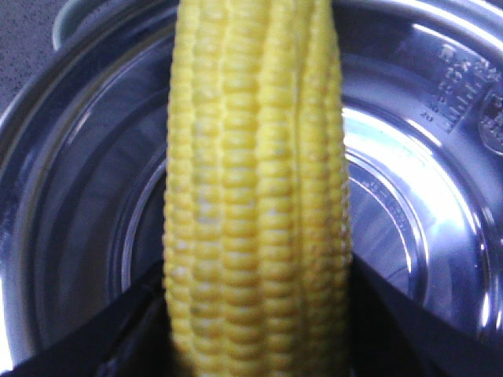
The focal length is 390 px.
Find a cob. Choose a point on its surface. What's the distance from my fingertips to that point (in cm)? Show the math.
Where the fingertips would meet: pixel (258, 285), depth ≈ 11.7 cm
Cob: pixel (255, 196), depth ≈ 7.8 cm
Ahead = object depth - fingertip depth = 7.8 - 11.7 = -3.9 cm
Right of the fingertips ≈ -0.2 cm
Down from the fingertips ≈ -2.8 cm
Total distance = sqrt(ahead^2 + right^2 + down^2) = sqrt((-3.9)^2 + (-0.2)^2 + (-2.8)^2) = 4.8 cm
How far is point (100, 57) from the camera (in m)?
0.163
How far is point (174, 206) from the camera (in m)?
0.084
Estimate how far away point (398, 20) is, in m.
0.171
